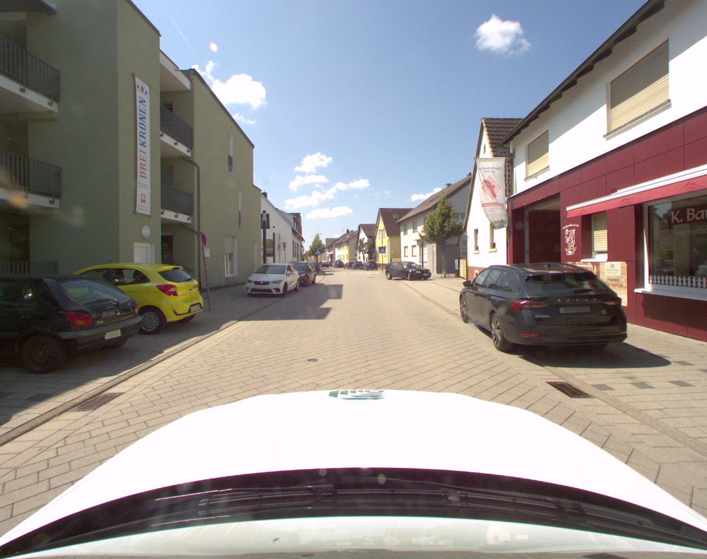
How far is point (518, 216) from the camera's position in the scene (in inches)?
555

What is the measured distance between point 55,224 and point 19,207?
1.07 metres

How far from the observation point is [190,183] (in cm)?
1515

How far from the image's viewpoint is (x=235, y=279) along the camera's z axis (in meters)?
20.2

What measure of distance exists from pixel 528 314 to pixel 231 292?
14.3 m

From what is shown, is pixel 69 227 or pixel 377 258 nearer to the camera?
pixel 69 227

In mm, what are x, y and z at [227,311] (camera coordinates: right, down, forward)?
(-3951, 977, 10705)

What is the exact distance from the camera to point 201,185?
52.8ft

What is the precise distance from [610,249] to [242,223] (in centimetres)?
1875

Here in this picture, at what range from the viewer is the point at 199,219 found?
15.9 m

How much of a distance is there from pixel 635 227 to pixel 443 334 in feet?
15.9

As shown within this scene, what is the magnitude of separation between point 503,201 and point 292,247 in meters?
26.5

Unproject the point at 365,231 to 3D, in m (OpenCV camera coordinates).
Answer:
(2.39, -9.51, 67.44)

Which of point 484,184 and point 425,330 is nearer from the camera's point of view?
point 425,330

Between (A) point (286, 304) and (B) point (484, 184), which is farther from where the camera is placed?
(B) point (484, 184)

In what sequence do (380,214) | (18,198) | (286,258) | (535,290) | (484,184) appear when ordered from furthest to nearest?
1. (380,214)
2. (286,258)
3. (484,184)
4. (18,198)
5. (535,290)

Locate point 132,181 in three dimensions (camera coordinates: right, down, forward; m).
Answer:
(-7.56, -3.31, 11.44)

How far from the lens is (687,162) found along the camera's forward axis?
6.11 meters

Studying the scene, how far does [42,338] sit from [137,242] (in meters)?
8.10

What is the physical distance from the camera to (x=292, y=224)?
38.0 meters

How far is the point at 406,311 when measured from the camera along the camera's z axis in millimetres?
10403

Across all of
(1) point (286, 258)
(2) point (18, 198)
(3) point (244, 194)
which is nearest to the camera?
(2) point (18, 198)

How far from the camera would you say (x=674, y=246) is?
6831 millimetres
